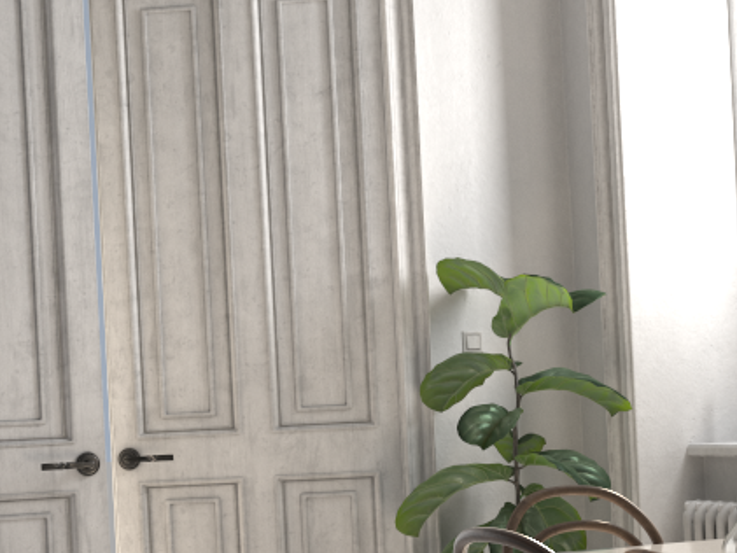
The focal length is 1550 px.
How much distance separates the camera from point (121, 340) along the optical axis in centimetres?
556

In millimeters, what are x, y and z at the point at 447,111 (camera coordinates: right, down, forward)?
(278, -589, 5705)

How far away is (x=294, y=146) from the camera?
5.63m

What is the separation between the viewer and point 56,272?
5.13 metres

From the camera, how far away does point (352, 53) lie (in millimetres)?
5659

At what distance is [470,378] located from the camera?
5.39m

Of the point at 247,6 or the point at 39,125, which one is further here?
the point at 247,6

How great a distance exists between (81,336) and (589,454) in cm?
192

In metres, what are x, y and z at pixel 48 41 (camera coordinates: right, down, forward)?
(-1.07, -0.78, 5.20)

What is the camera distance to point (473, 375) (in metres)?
5.38

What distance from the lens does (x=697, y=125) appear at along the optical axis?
223 inches

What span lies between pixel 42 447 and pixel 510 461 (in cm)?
165

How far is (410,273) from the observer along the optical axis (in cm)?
558

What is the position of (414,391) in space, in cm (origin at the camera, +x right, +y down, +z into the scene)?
(16, 41, 554)

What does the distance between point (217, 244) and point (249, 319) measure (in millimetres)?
297

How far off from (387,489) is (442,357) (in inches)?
20.1

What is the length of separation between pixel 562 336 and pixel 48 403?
192 centimetres

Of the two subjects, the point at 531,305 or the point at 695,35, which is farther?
the point at 695,35

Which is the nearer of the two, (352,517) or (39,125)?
(39,125)

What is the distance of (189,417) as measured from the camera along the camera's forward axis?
18.2 feet

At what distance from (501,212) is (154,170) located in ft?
4.16
